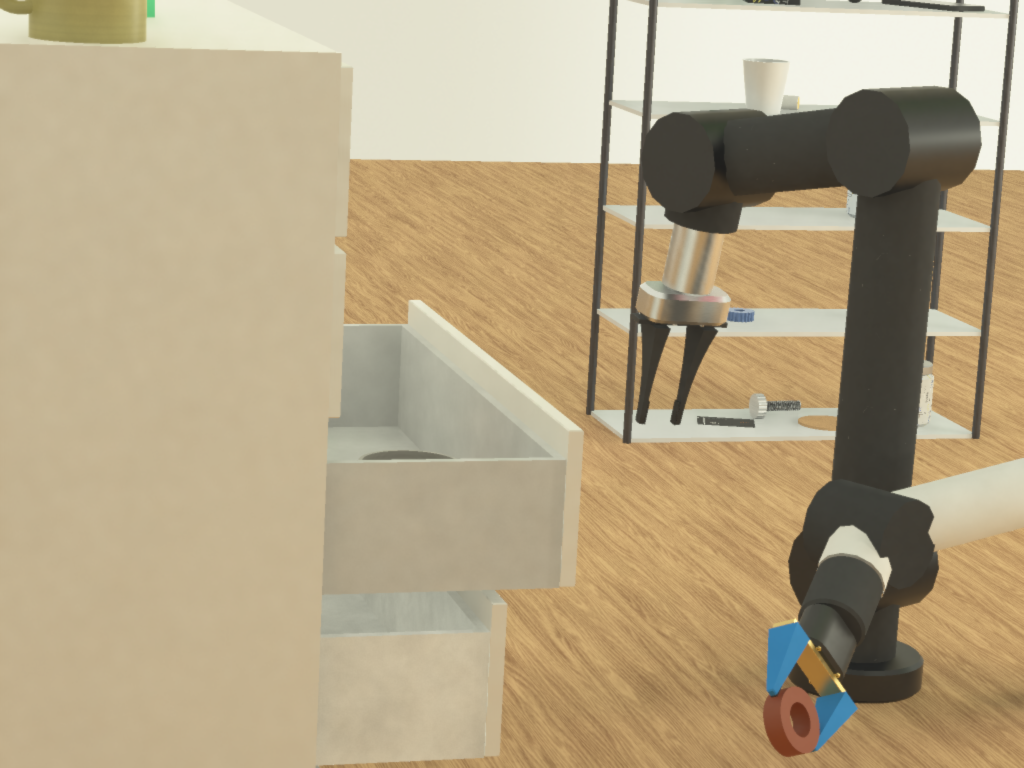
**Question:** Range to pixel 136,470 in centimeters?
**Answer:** 190 cm

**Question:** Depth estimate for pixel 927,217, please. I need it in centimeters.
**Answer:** 259 cm

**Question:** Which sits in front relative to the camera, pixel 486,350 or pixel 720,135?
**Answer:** Pixel 720,135

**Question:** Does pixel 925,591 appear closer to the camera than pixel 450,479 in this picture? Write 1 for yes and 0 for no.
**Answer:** 0

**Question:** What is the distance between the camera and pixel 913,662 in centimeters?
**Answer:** 269 cm

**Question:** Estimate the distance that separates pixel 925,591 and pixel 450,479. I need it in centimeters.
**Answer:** 88 cm

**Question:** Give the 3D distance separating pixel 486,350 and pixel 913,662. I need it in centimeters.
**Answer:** 178 cm

